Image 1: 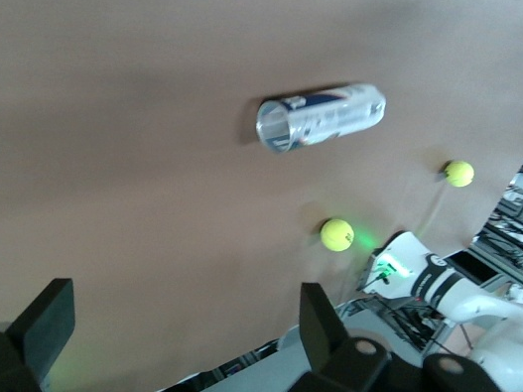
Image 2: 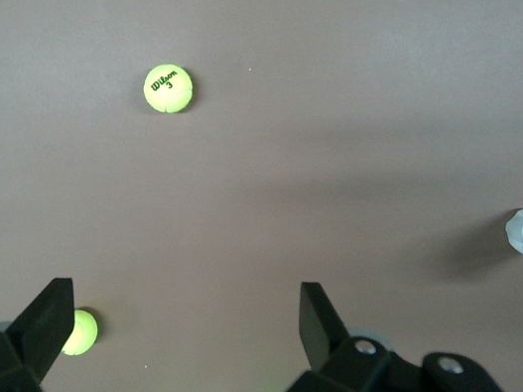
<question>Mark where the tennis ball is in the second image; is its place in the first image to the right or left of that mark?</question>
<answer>Right.</answer>
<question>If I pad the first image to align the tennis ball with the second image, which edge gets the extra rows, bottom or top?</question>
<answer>Bottom.</answer>
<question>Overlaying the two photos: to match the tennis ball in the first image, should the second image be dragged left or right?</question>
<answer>Right.</answer>
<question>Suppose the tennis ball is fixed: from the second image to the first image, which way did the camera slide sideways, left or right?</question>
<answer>Left.</answer>
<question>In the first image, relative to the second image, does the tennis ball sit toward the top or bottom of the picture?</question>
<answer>Bottom.</answer>
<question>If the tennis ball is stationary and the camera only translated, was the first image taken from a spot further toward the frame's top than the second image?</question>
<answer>Yes.</answer>
